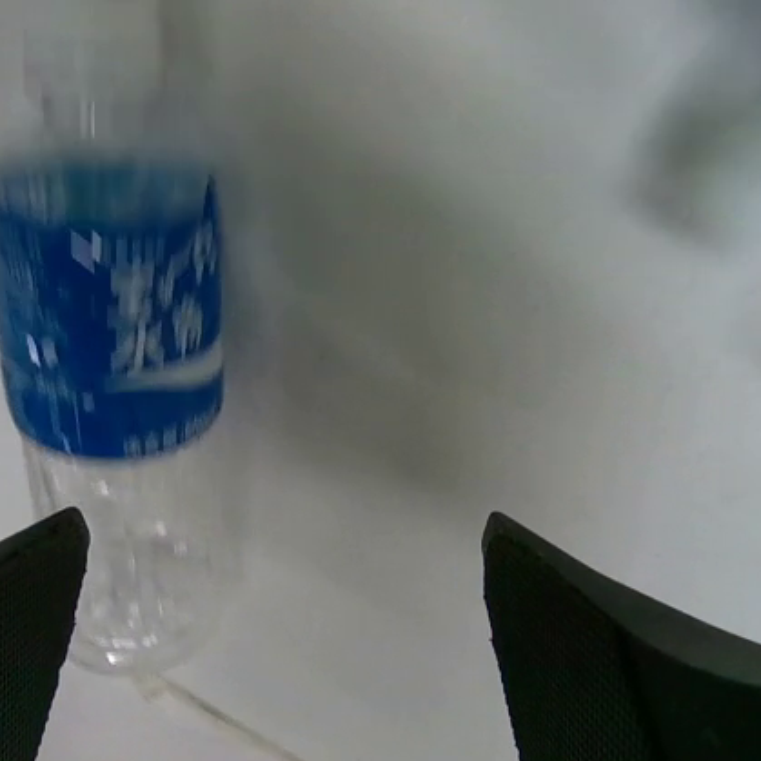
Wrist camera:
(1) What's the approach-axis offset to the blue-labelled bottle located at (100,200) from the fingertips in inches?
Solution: 3.3 inches
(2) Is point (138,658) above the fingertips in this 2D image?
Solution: no
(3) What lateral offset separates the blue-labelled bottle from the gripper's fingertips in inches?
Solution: left by 1.9 inches
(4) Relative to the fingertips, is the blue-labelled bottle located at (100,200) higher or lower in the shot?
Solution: higher
